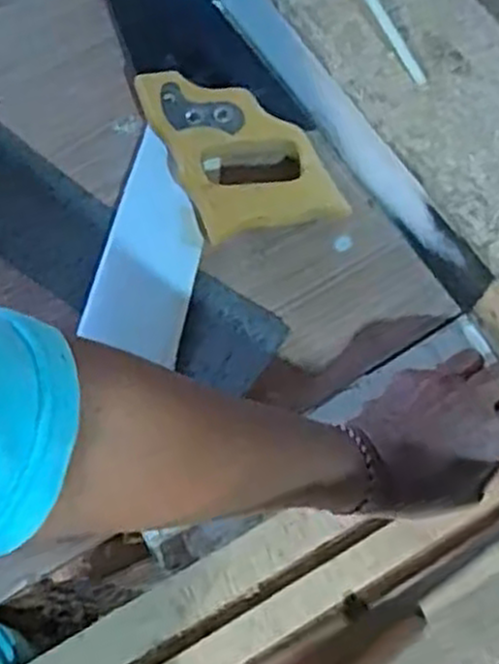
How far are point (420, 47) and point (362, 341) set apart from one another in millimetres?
195

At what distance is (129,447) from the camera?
0.934ft

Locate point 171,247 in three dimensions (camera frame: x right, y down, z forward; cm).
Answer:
(-5.2, -5.8, 50.8)

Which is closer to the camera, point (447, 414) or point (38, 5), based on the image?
point (447, 414)

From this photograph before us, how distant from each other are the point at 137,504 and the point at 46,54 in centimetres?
38.4

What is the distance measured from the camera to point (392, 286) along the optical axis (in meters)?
0.518

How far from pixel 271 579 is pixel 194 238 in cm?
21.0

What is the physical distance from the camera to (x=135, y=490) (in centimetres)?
29.5

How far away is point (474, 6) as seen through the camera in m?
0.499

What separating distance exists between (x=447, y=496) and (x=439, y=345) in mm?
113

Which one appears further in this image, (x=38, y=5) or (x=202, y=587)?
(x=38, y=5)

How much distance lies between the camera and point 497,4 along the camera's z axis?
0.585 meters

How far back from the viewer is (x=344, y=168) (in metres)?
0.544

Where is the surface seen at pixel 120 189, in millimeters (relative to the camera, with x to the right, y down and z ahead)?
(-90, -100, 523)

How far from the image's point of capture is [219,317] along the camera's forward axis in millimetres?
501

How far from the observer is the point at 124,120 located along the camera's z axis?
53.9 centimetres

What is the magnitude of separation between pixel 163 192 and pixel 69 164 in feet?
0.230

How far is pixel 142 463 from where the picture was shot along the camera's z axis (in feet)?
0.957

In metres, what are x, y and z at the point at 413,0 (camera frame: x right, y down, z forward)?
(0.110, -0.225, 0.505)

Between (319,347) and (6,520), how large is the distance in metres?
0.289
